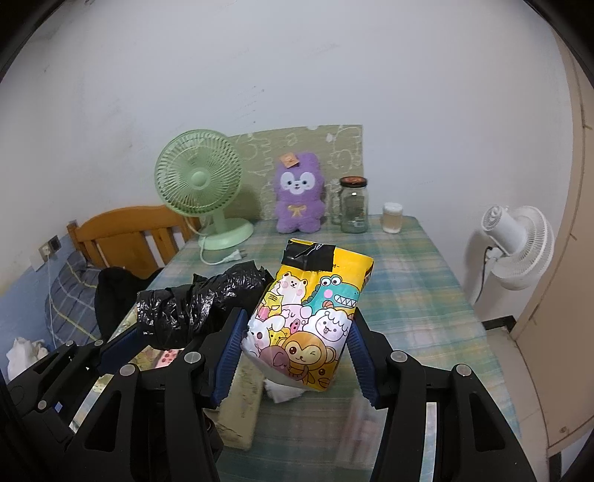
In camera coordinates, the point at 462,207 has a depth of 616 millimetres.
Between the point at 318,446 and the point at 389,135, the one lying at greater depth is the point at 389,135.
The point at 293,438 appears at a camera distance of 203 millimetres.
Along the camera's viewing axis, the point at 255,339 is 108 millimetres out.
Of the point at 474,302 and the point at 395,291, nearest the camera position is the point at 395,291.
